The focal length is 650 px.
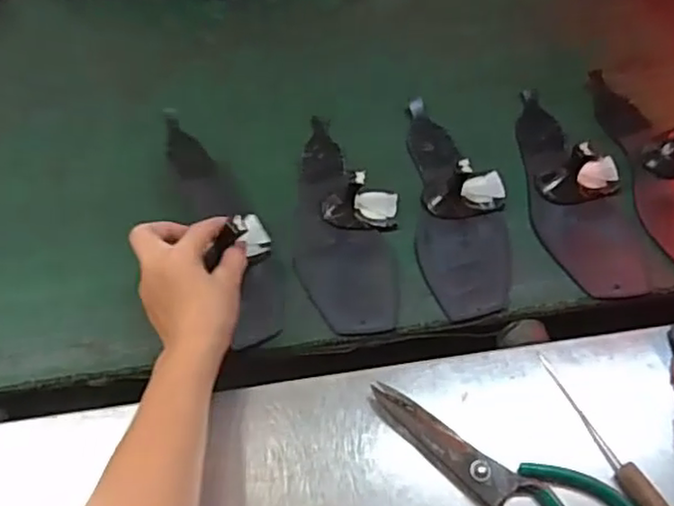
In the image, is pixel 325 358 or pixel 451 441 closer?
pixel 451 441

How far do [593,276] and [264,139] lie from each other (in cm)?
34.7

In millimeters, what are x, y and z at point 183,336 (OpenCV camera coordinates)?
(-112, 60, 475)

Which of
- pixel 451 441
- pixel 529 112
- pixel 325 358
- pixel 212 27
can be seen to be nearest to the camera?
pixel 451 441

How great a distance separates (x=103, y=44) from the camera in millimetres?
779

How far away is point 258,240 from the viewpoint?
0.594 m

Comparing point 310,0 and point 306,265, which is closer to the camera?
point 306,265

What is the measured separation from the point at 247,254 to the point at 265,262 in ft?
0.072

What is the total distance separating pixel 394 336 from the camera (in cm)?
55.6

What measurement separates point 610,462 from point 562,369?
7.5 cm

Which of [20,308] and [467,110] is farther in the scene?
[467,110]

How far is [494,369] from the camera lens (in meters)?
0.516

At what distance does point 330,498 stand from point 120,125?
0.427 meters

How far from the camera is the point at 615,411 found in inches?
19.58

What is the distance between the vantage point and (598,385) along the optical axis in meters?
0.507

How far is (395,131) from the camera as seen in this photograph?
0.678 m

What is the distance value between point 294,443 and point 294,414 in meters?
0.022

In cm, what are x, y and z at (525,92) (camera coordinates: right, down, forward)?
(20.2, -17.2, 69.9)

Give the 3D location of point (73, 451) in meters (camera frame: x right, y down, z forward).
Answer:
(-0.207, 0.156, 0.514)

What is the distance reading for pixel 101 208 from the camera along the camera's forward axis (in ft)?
2.041

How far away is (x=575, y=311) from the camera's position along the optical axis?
0.558m

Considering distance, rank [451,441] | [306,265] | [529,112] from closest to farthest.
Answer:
1. [451,441]
2. [306,265]
3. [529,112]

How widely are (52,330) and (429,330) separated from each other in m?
0.330
